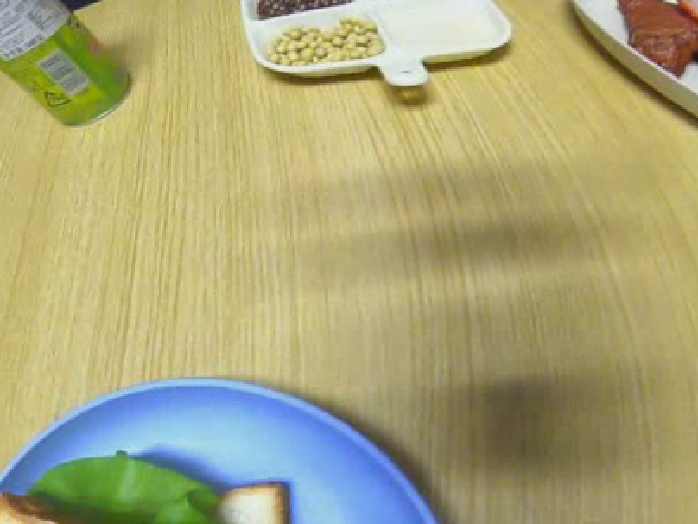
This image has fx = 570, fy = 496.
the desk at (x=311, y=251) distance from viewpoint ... 252 mm
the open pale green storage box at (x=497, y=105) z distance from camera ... Not found
